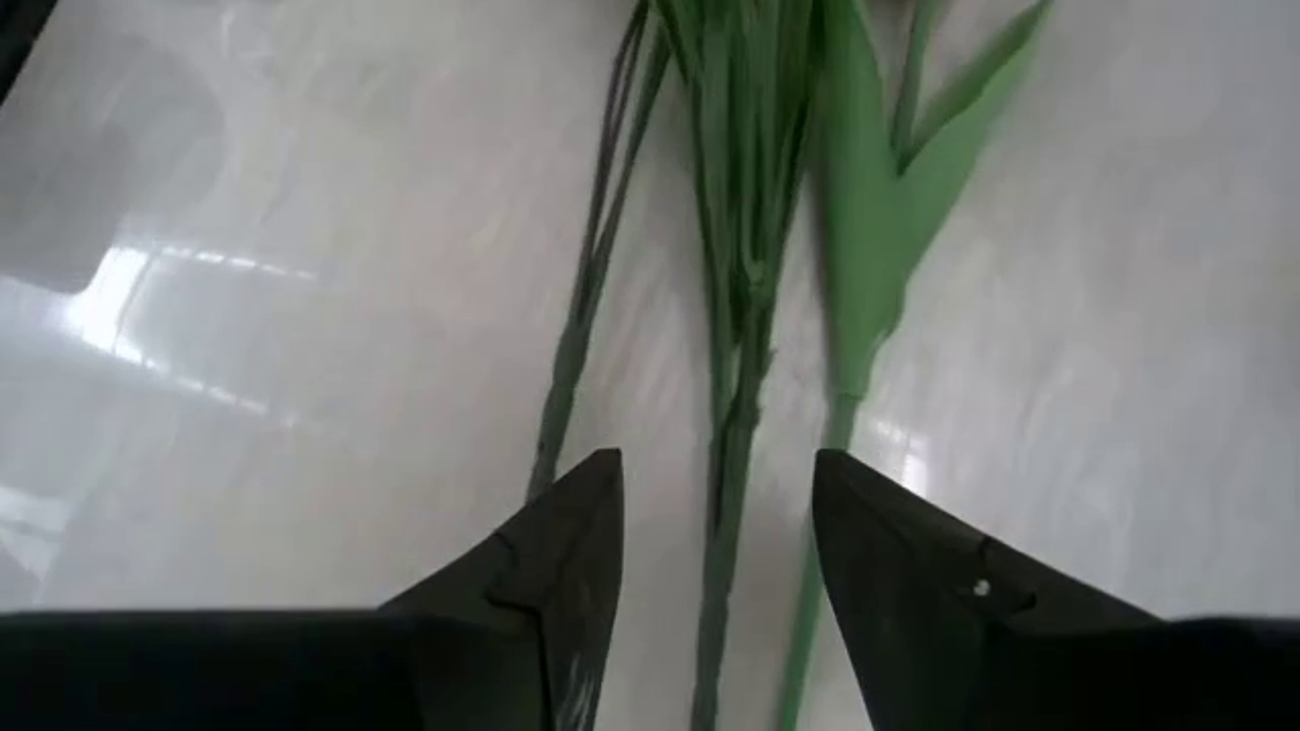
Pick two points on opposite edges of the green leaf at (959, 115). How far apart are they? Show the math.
Real span ≈ 1.5 cm
Edges: (935, 102), (988, 132)
Span in the image = √((988 - 935)² + (132 - 102)²) = 61 px
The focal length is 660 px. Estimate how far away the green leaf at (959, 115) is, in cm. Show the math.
Depth = focal length × real span / span in the image = 660 × 1.5 / 61 = 16.2 cm
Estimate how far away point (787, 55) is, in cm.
15.8
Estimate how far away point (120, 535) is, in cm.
16.1
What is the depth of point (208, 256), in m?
0.18
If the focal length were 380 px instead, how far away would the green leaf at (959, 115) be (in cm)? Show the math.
Depth = focal length × real span / span in the image = 380 × 1.5 / 61 = 9.3 cm
